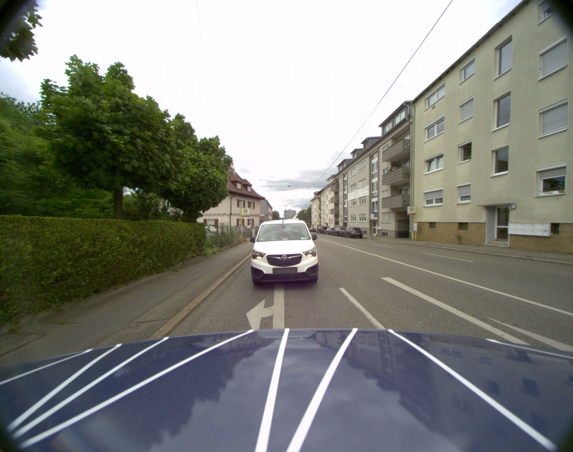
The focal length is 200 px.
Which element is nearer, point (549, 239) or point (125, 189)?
point (125, 189)

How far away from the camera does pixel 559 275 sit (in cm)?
637

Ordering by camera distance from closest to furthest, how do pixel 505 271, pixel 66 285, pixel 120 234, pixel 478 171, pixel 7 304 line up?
pixel 7 304 → pixel 66 285 → pixel 120 234 → pixel 505 271 → pixel 478 171

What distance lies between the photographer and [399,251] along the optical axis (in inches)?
482

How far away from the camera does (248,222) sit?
3289 cm

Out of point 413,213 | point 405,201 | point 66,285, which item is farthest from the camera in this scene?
point 405,201

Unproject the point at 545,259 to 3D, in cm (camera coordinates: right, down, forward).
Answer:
(1152, 139, 899)

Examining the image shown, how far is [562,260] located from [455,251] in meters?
4.11

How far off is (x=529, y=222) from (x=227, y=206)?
1067 inches

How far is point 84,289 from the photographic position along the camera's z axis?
3789mm

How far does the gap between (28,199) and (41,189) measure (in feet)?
1.88

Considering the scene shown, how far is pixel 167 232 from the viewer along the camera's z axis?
6606 millimetres

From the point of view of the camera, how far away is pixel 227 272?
7.33 meters

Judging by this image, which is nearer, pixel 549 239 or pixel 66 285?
pixel 66 285

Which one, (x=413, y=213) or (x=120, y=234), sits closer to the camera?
(x=120, y=234)

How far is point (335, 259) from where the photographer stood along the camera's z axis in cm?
959

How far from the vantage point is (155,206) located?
10.9 meters

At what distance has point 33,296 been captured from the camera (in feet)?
10.0

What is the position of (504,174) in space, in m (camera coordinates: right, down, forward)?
(12.73, -3.14, 11.81)

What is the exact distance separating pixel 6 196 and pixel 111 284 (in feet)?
17.2

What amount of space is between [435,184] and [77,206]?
22675mm

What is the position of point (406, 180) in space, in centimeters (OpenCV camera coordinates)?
(1211, -487, 2052)

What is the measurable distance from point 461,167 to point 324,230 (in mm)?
32238
